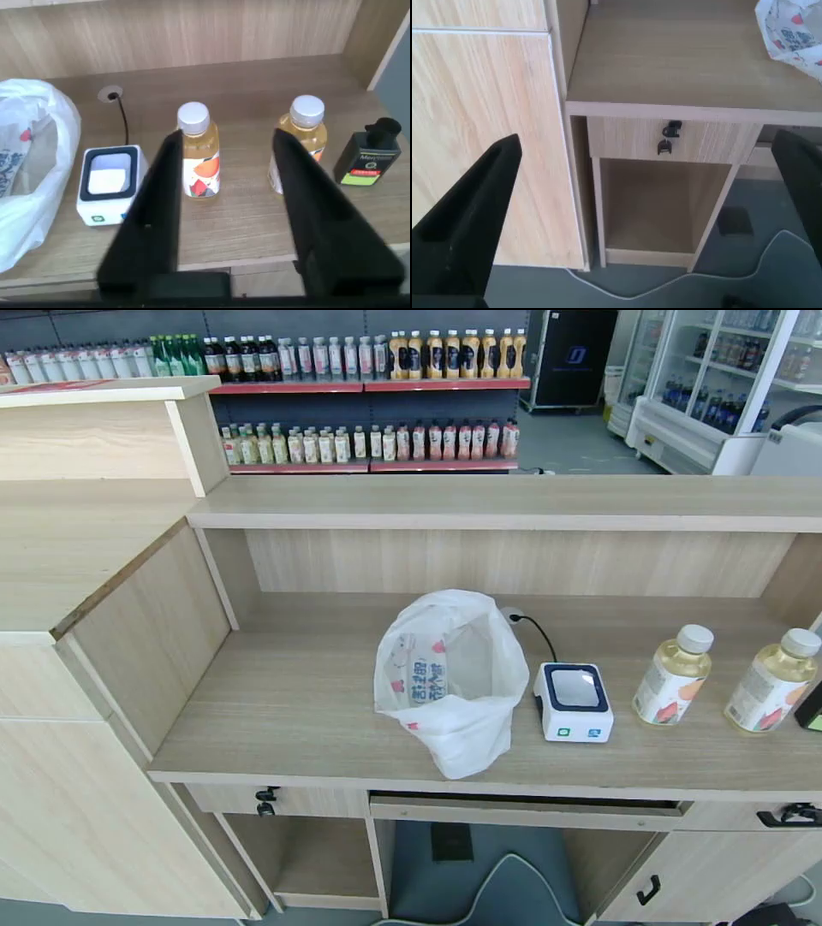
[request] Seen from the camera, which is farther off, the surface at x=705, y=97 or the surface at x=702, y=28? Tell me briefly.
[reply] the surface at x=702, y=28
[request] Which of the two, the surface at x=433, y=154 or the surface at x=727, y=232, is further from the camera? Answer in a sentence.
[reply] The surface at x=727, y=232 is deeper.
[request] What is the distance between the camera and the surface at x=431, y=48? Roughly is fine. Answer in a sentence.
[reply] It's about 43 cm away.
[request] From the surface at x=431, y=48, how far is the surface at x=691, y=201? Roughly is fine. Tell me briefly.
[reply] 78 cm
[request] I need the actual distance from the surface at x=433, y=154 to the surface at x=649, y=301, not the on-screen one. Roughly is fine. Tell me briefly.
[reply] 72 cm or so.
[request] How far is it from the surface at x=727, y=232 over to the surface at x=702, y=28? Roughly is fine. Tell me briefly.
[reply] Roughly 71 cm.
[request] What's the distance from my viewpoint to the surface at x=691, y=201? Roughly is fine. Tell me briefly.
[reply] About 99 cm.
